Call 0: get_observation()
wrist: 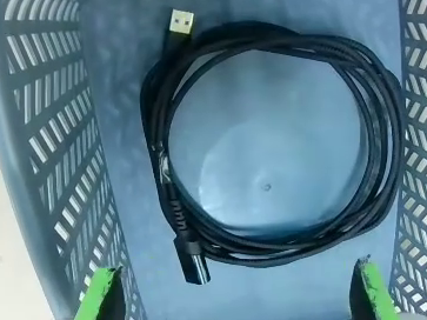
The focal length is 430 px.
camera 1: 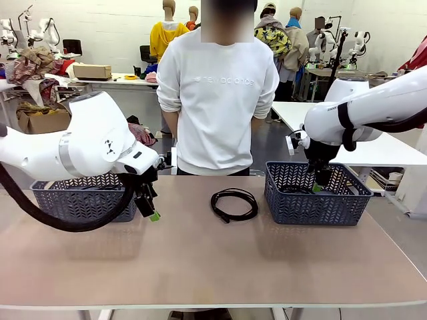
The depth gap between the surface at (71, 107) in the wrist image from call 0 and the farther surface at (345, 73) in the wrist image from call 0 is 2.2 inches.
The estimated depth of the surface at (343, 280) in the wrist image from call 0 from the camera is 12.5 inches.
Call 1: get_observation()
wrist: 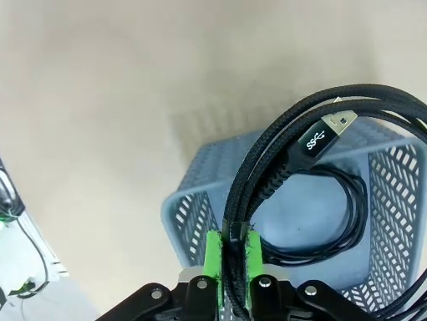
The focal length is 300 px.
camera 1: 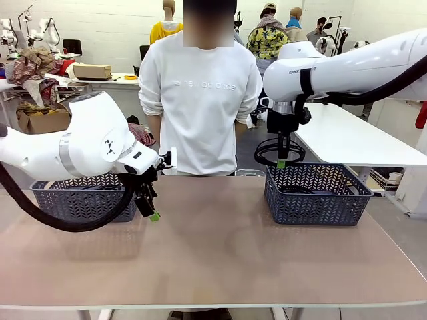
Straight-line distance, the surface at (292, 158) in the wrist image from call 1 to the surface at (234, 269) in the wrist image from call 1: 2.3 inches.
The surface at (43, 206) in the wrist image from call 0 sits 5.8 inches from the camera.
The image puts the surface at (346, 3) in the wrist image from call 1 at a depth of 10.5 inches.
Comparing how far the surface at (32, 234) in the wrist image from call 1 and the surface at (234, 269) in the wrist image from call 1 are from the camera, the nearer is the surface at (234, 269) in the wrist image from call 1.
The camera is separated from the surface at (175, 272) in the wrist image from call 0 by 11.7 inches.
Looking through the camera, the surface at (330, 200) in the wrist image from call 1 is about 14.0 inches away.
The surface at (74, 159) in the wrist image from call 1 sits 14.2 inches from the camera.
